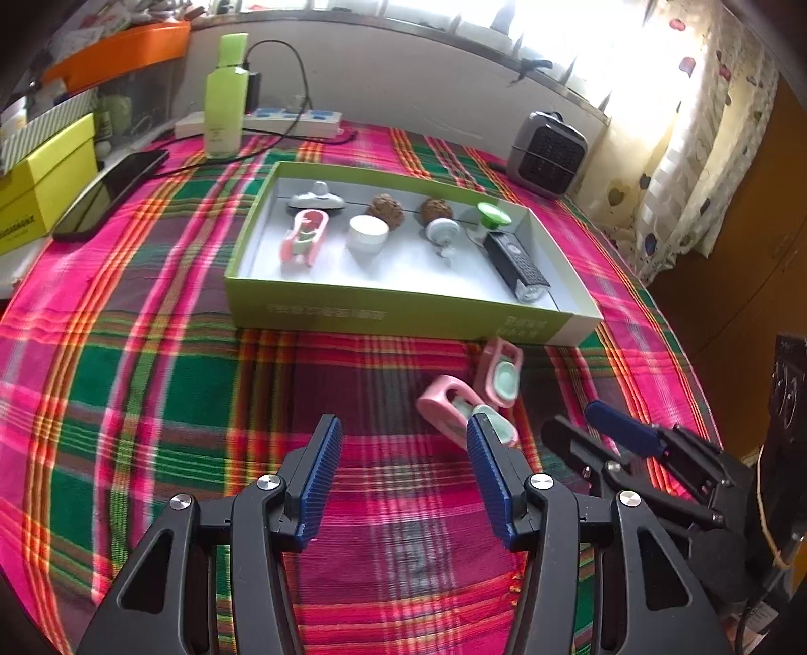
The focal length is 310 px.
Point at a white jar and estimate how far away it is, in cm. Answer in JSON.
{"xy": [367, 235], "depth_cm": 19.6}
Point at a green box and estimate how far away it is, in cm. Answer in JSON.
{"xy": [404, 315], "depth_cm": 16.1}
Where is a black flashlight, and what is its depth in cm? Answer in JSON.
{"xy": [515, 265], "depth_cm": 21.9}
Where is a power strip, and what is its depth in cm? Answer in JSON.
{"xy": [288, 121], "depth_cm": 32.1}
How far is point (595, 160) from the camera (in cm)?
57.3
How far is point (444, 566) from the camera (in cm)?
11.0
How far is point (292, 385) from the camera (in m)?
0.14
